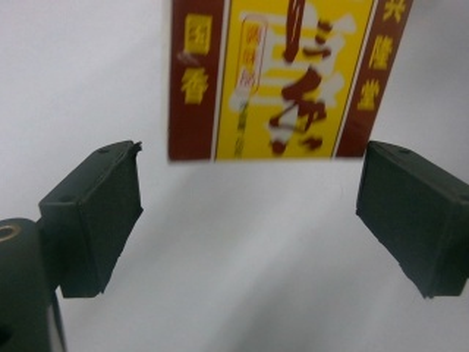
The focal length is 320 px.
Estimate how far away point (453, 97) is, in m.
0.214
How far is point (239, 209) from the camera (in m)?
0.175
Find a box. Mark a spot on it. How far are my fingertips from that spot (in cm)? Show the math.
Where the fingertips would meet: pixel (242, 162), depth ≈ 10.8 cm
Box: pixel (282, 63), depth ≈ 8.6 cm
Forward = object depth - fingertip depth = 8.6 - 10.8 = -2.2 cm
Right of the fingertips ≈ 1.0 cm
Down from the fingertips ≈ -2.6 cm
Distance = sqrt(forward^2 + right^2 + down^2) = sqrt((-2.2)^2 + 1.0^2 + (-2.6)^2) = 3.5 cm
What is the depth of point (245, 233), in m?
0.167
